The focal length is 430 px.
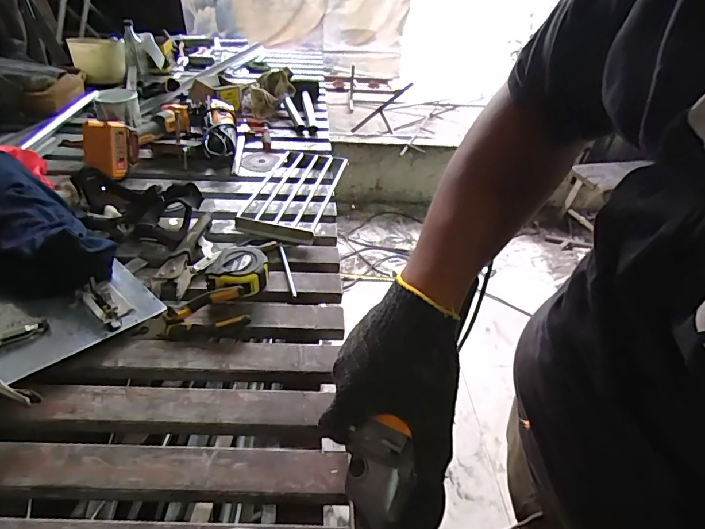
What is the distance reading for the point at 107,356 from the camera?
53.3 cm

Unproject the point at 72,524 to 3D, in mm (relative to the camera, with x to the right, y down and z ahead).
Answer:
(-265, 247, 387)

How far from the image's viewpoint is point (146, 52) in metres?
1.37

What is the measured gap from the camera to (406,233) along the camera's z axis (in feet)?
7.82

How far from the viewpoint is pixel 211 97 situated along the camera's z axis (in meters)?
1.11

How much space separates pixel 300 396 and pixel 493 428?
1185mm

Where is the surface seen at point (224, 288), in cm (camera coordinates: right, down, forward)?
(-18.4, 3.4, 60.6)

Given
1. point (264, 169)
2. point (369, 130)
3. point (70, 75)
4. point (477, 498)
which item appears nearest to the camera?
point (264, 169)

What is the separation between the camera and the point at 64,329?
1.799 ft

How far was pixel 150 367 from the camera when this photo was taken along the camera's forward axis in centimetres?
53.7

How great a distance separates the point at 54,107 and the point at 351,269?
1354mm

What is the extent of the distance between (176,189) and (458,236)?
57.7cm

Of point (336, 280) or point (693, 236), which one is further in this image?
point (336, 280)

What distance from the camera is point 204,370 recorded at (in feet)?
1.80

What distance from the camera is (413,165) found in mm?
2441

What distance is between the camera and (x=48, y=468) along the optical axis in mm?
421

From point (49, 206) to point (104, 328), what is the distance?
269 millimetres

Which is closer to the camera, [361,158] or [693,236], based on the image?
[693,236]

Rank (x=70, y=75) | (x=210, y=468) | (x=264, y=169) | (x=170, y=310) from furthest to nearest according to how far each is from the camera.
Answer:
(x=70, y=75) → (x=264, y=169) → (x=170, y=310) → (x=210, y=468)

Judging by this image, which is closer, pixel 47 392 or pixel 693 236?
pixel 693 236

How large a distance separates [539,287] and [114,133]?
6.345 ft

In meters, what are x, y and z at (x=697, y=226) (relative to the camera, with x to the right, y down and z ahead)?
(0.187, -0.021, 0.259)

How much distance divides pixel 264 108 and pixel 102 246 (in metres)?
0.74
